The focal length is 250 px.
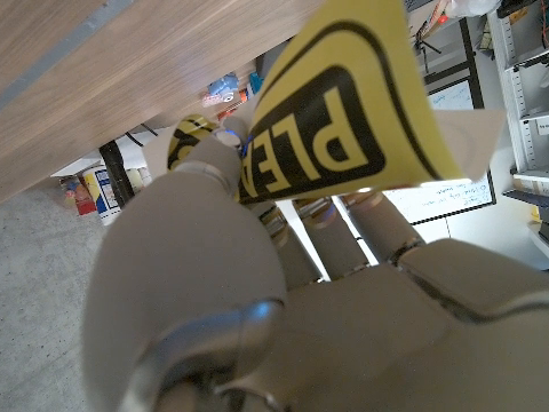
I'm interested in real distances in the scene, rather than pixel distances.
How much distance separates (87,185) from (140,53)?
82.4 centimetres

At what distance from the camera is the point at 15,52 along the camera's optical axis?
260 millimetres

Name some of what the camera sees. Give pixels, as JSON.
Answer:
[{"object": "bumper sticker", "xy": [344, 109]}]

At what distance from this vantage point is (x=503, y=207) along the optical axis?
193.2cm

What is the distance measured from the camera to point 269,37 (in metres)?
0.444

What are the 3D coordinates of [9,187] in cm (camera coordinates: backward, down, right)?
(-62.5, -4.5, -69.0)

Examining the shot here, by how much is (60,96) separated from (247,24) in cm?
29.2

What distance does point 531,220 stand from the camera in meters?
1.908

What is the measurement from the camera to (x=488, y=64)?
5.782ft

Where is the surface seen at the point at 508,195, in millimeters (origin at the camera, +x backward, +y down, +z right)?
(-1885, -64, 1641)

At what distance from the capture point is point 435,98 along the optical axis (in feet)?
5.641

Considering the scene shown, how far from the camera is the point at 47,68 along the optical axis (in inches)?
11.77

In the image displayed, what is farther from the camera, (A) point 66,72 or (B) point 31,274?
(B) point 31,274

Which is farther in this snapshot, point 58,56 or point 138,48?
point 138,48

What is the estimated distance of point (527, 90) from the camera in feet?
5.438

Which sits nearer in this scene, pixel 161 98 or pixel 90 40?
pixel 90 40

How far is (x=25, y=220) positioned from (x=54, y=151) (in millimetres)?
595

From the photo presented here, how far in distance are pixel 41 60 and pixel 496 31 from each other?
94.17 inches
